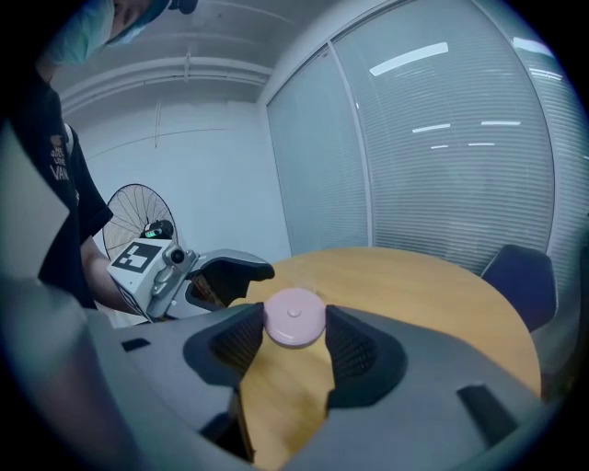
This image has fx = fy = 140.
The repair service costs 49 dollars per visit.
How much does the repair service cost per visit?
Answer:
The repair service costs 49 dollars per visit.
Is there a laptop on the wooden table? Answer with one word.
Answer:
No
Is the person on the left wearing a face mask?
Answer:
Yes, the person on the left is wearing a face mask.
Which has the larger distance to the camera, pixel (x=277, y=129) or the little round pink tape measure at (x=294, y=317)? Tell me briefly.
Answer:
The more distant is pixel (x=277, y=129).
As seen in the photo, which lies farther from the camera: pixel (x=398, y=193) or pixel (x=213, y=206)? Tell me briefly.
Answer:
Pixel (x=213, y=206) is farther.
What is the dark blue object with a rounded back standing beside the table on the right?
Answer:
A chair
